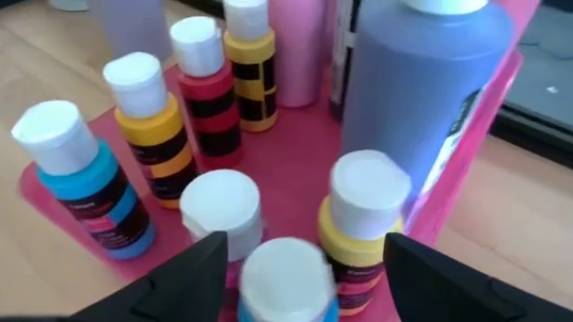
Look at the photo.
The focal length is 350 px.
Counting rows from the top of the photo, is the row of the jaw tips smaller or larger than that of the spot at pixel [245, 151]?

Larger.

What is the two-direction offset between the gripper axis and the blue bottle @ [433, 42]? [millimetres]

37 to the right; 60 up

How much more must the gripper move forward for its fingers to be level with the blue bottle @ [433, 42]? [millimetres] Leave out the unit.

18

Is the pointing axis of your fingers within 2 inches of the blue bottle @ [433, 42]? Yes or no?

No.

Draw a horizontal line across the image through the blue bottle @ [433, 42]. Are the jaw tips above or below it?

Below.

